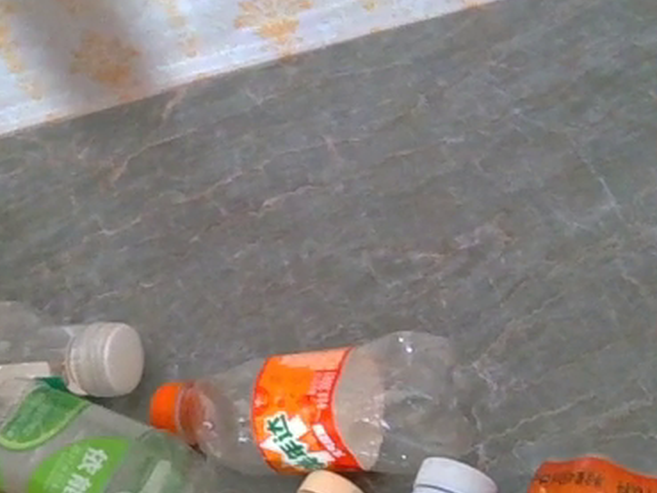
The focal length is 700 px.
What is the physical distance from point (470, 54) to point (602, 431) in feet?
0.94

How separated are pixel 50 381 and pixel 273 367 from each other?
13.3cm

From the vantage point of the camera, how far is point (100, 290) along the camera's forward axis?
17.76 inches

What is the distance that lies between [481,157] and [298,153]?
0.406ft

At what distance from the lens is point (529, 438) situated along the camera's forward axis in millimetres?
317

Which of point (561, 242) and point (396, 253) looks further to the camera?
point (396, 253)

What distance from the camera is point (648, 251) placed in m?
0.36

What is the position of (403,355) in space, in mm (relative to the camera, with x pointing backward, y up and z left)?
(-295, -46, -32)

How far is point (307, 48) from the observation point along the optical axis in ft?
1.82

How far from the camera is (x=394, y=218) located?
422 mm

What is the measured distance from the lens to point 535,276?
371mm

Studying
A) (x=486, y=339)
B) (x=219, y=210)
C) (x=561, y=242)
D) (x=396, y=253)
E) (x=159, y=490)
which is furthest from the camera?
(x=219, y=210)

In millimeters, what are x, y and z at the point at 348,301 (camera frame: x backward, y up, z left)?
(-393, -31, -11)

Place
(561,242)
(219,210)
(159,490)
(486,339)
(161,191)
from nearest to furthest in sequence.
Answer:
(159,490) < (486,339) < (561,242) < (219,210) < (161,191)

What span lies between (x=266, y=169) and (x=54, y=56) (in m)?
0.21

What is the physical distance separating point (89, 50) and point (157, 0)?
73 millimetres

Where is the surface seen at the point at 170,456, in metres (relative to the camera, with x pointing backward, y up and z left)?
(-0.301, -0.094, 0.071)

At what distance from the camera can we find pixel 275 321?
1.303ft

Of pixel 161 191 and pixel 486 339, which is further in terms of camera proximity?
pixel 161 191

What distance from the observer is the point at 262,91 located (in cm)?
53.7

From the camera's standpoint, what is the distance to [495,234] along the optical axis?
0.39 metres

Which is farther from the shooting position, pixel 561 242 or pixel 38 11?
pixel 38 11

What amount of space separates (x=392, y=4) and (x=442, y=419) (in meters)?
0.35
